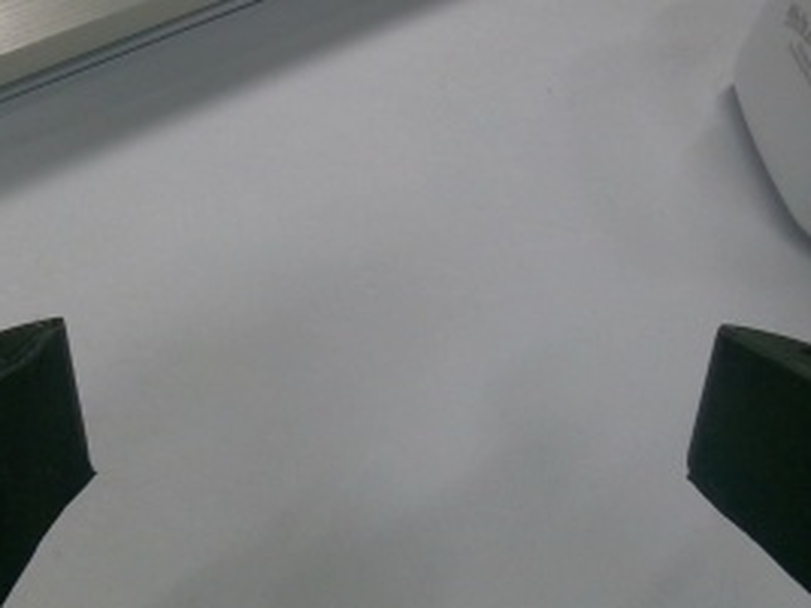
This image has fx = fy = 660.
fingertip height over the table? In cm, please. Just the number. 3.8
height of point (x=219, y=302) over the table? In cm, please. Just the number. 0.0
